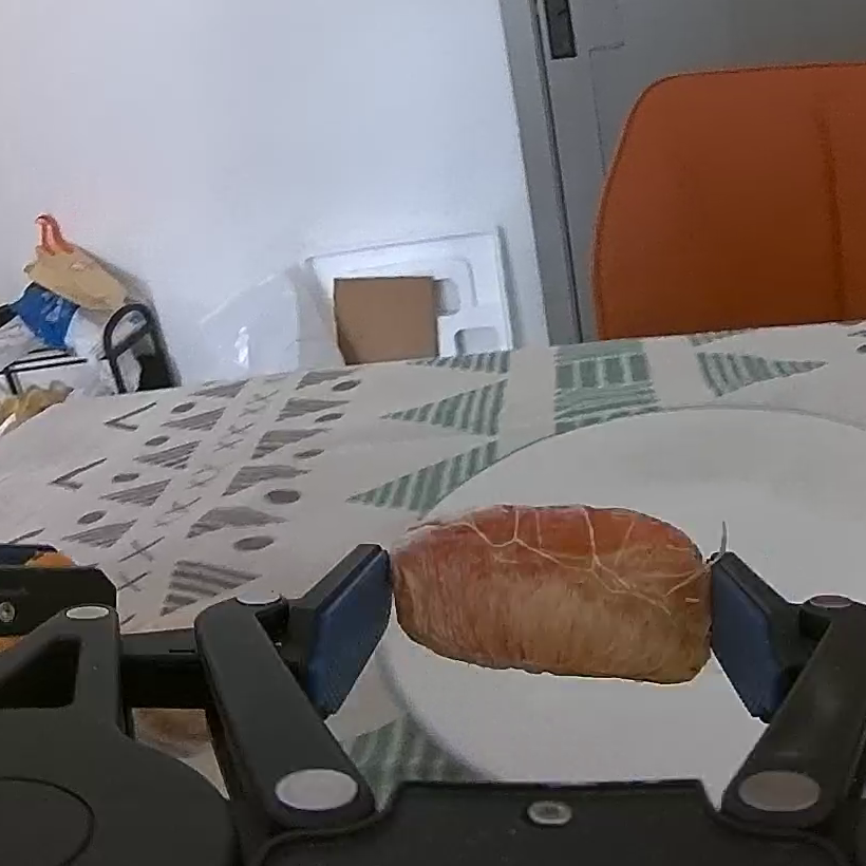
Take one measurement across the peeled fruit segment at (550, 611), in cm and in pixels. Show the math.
Actual size: about 3.1 cm
Edges: (545, 674), (559, 505)
Apparent size = sqrt((559 - 545)^2 + (674 - 505)^2) = 170 px
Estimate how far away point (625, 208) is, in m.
0.680
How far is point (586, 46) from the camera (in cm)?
153.6
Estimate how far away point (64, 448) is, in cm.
49.1
